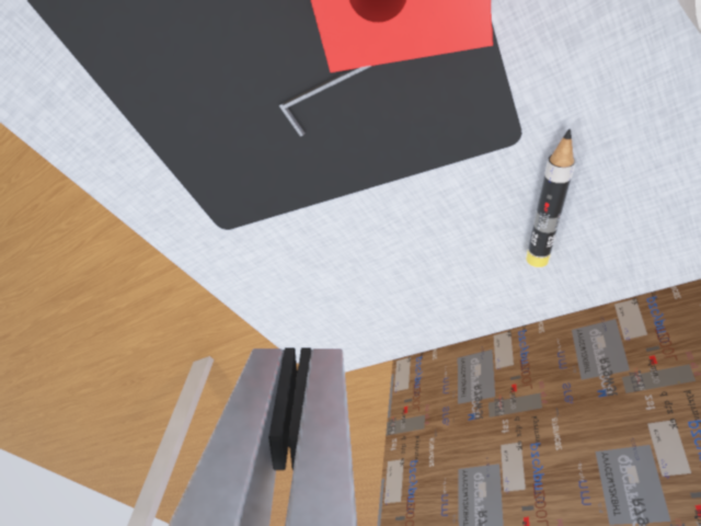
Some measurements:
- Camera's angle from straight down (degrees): 47
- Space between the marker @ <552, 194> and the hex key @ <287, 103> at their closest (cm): 13.4
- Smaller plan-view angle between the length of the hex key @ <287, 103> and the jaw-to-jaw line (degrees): 29
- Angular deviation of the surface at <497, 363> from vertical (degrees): 0
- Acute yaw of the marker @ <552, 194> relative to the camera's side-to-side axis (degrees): 85
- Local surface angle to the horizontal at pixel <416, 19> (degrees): 0
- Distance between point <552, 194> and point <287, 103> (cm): 19.8
